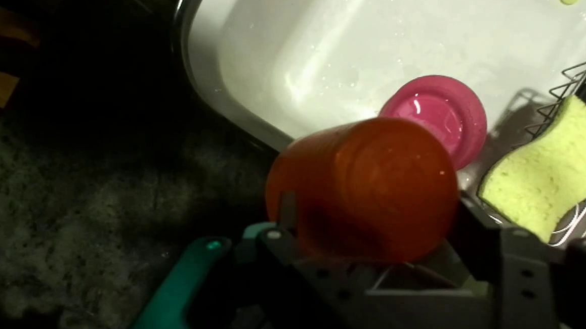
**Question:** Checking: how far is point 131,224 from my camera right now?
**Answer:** About 29.6 centimetres from the camera.

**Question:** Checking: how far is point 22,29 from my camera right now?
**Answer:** About 131.2 centimetres from the camera.

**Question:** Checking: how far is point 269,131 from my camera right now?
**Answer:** About 31.3 centimetres from the camera.

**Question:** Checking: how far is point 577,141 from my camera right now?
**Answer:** About 31.0 centimetres from the camera.

